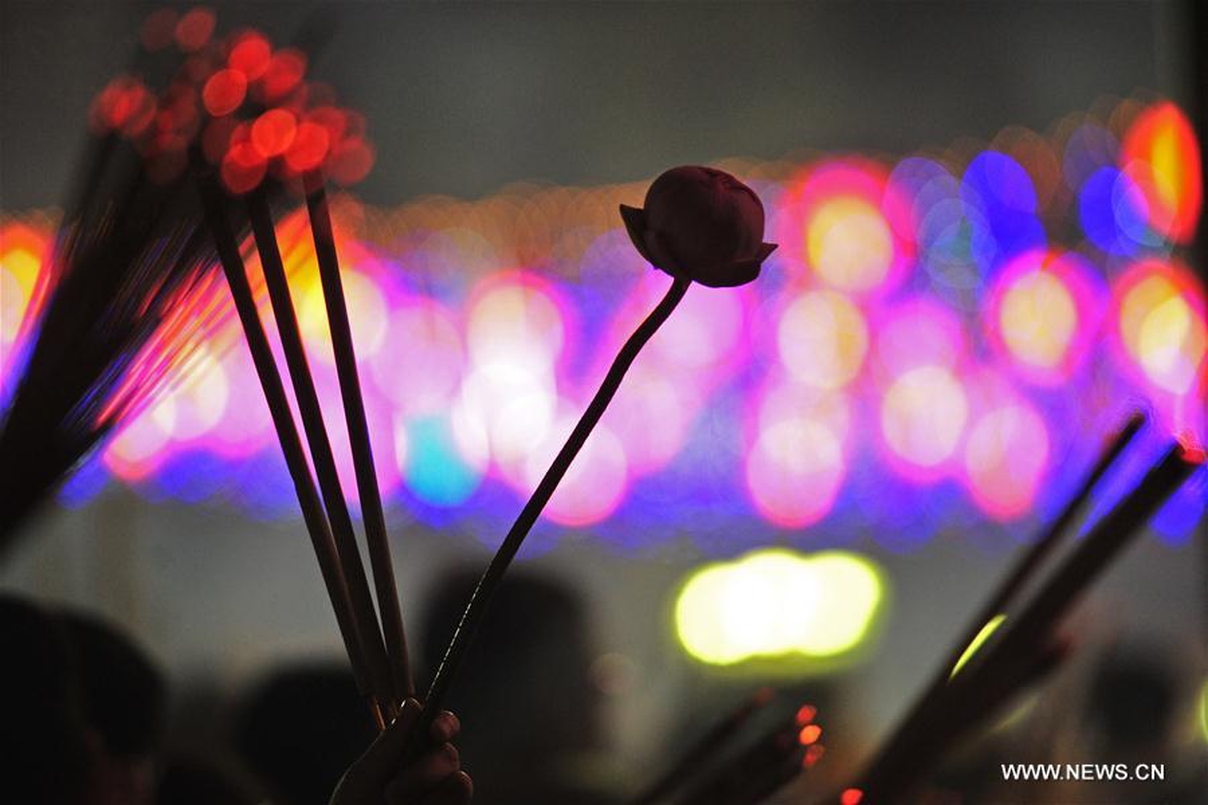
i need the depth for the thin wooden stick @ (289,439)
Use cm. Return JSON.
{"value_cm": 88.8}
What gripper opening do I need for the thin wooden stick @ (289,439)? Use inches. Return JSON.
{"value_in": 0.3}
